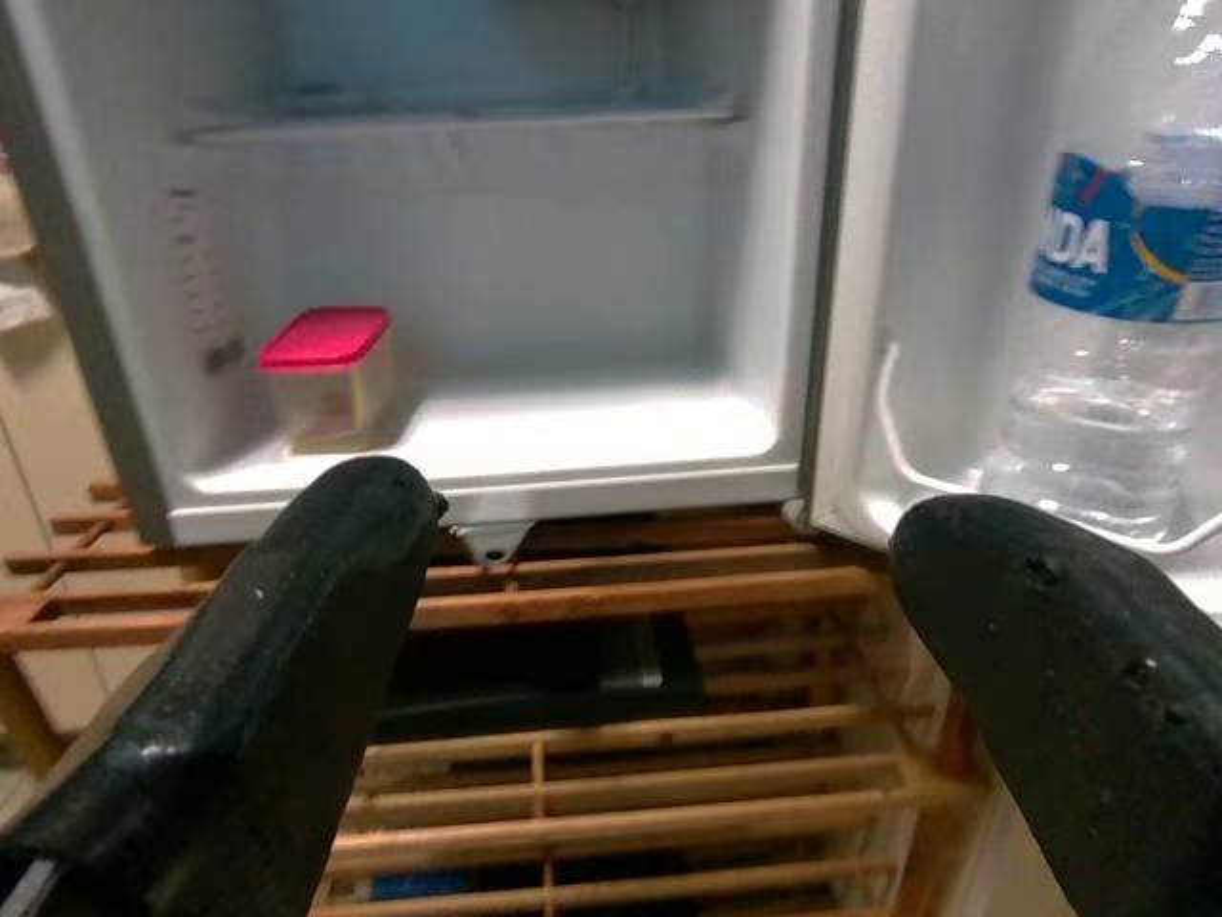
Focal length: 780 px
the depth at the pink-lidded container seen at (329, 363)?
Roughly 45.0 cm from the viewpoint.
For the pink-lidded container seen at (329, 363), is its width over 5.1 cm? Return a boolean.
True
